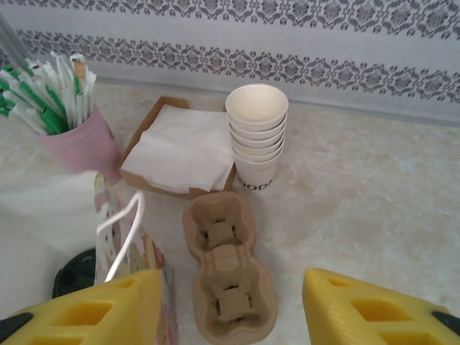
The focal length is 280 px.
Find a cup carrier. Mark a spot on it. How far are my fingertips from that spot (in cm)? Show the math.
Where the fingertips would meet: pixel (232, 282), depth ≈ 9.3 cm
Cup carrier: pixel (226, 269), depth ≈ 38.6 cm
Forward = object depth - fingertip depth = 38.6 - 9.3 = 29.3 cm
Right of the fingertips ≈ -0.5 cm
Down from the fingertips ≈ 9.3 cm
Distance = √(forward² + right² + down²) = √(29.3² + (-0.5)² + 9.3²) = 30.7 cm
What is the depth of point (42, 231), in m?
0.307
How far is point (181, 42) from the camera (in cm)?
65.5
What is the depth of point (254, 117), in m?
0.414
